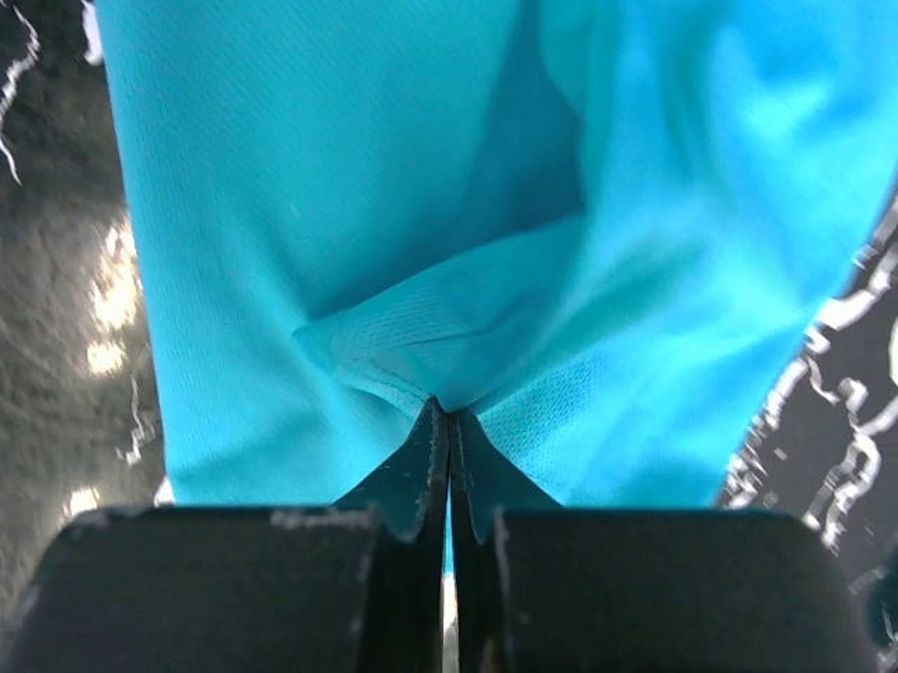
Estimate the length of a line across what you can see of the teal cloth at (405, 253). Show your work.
Physical span ≈ 19.8 cm
Edge pixels: (139, 253), (852, 253)
Span in pixels = 852 − 139 = 713 px
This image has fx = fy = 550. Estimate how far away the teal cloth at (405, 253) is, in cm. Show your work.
Distance = focal length × physical span / span in pixels = 550 × 19.8 / 713 = 15.3 cm
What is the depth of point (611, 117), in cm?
13.4
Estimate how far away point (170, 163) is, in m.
0.12
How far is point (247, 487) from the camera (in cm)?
15.3
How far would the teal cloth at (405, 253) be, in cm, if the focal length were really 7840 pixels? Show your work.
Distance = focal length × physical span / span in pixels = 7840 × 19.8 / 713 = 217.7 cm
